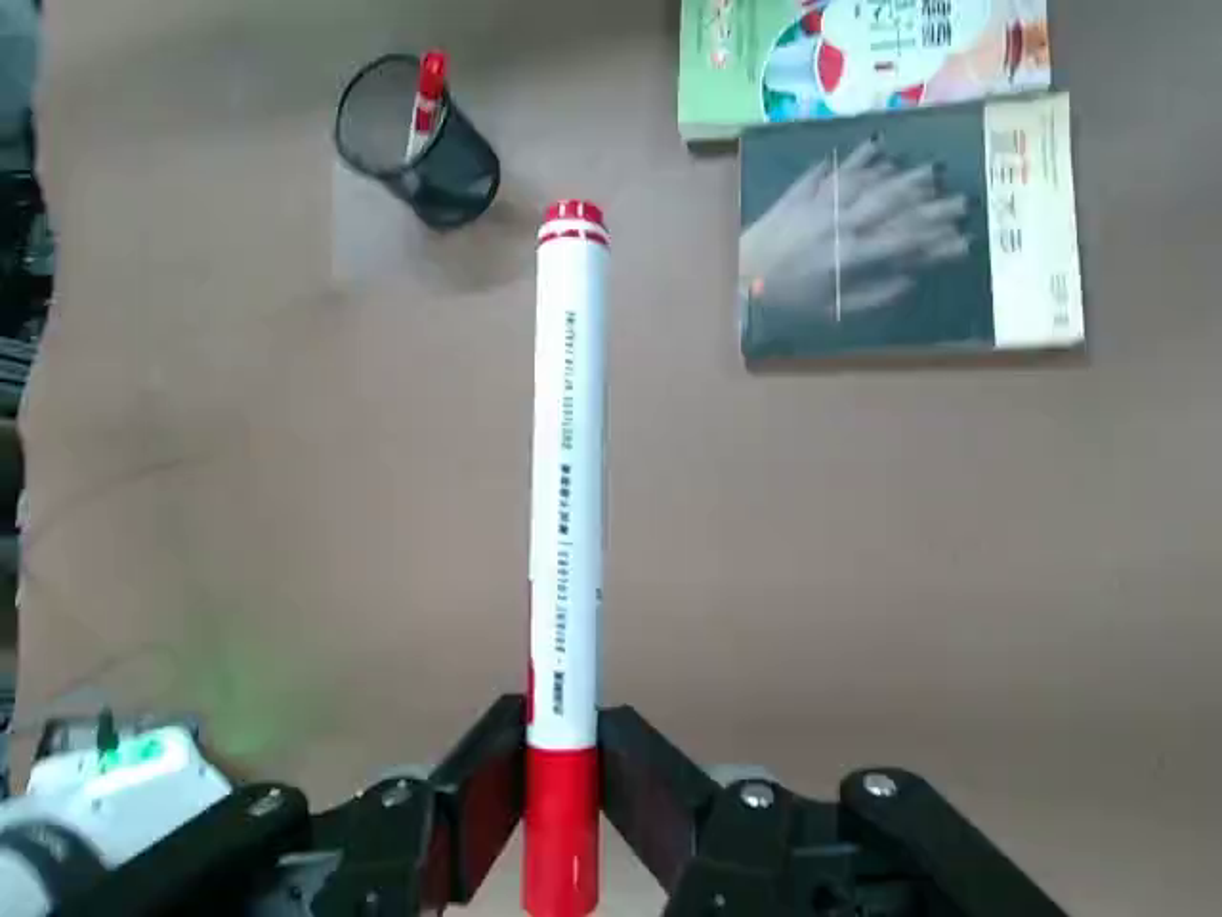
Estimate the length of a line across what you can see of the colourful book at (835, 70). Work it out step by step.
Physical span ~ 24.1 cm
Edges: (680, 70), (1049, 70)
Span in the image = 1049 - 680 = 369 px
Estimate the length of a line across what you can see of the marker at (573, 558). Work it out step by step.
Physical span ~ 1.4 cm
Edges: (529, 558), (602, 559)
Span in the image = sqrt((602 - 529)**2 + (559 - 558)**2) = 73 px
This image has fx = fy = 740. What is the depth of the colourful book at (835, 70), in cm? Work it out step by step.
Depth = focal length * physical span / span in the image = 740 * 24.1 / 369 = 48.3 cm
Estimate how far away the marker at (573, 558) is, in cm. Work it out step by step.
Depth = focal length * physical span / span in the image = 740 * 1.4 / 73 = 14.2 cm
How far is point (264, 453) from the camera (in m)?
0.61
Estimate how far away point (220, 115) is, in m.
0.66
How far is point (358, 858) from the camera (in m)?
0.09
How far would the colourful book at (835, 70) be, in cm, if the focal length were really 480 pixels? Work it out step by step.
Depth = focal length * physical span / span in the image = 480 * 24.1 / 369 = 31.3 cm
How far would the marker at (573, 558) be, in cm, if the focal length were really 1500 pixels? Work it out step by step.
Depth = focal length * physical span / span in the image = 1500 * 1.4 / 73 = 28.8 cm
